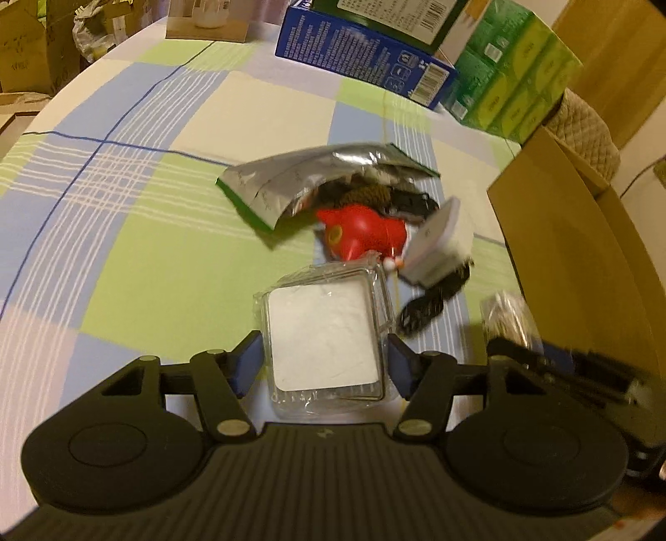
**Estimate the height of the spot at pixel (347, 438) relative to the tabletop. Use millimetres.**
approx. 127 mm

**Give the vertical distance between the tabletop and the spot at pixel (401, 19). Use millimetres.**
approx. 128 mm

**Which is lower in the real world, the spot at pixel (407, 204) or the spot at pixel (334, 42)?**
the spot at pixel (407, 204)

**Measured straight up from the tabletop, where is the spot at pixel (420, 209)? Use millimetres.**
approx. 17 mm

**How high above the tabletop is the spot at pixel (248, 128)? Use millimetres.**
approx. 0 mm

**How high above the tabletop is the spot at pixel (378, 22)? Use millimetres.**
approx. 108 mm

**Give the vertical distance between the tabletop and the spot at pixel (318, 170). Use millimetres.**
approx. 44 mm

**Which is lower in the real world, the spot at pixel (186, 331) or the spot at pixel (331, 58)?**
the spot at pixel (186, 331)

